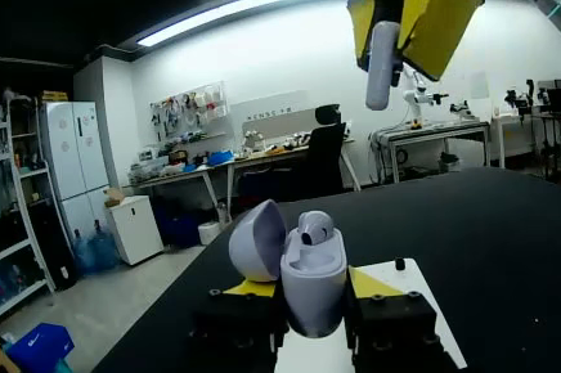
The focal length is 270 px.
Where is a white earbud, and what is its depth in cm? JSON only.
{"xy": [315, 225], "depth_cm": 10.9}
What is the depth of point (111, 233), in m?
2.15
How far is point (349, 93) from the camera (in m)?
3.00
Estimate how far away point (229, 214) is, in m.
2.69
